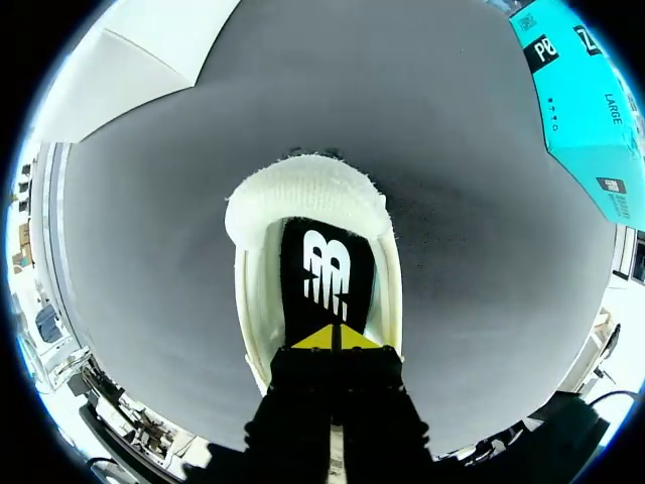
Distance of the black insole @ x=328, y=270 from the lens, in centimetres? From the viewpoint of this photo, the black insole @ x=328, y=270 is 12.8 centimetres away.
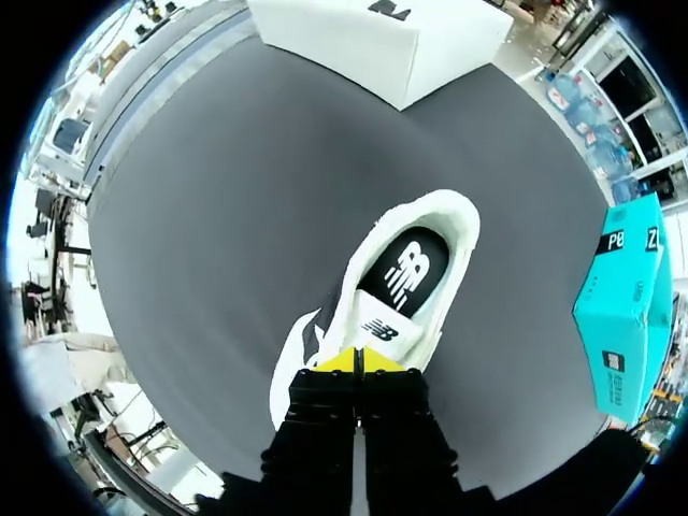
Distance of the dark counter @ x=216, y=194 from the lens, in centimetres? From the viewpoint of this photo, the dark counter @ x=216, y=194 is 25.2 centimetres away.
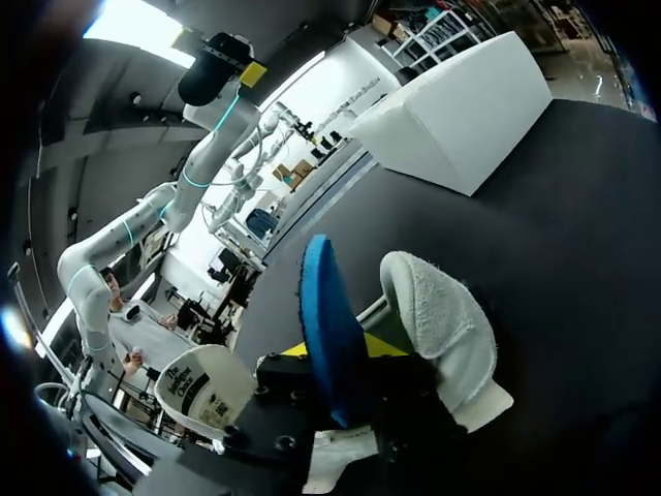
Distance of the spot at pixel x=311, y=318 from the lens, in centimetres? From the viewpoint of this photo, the spot at pixel x=311, y=318 is 7.8 centimetres away.
